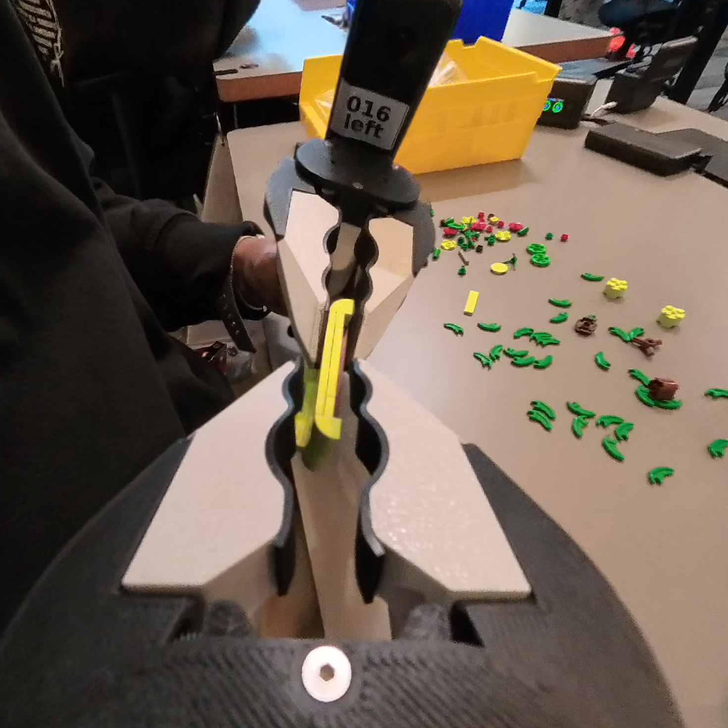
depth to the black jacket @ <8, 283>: 166 mm.
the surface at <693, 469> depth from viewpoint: 272 mm.
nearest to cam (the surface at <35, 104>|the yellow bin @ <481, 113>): The surface at <35, 104>.
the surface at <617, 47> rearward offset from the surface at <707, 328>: 2568 mm.
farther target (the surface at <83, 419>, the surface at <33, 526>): The surface at <83, 419>.
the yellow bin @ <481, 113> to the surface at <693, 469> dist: 477 mm.
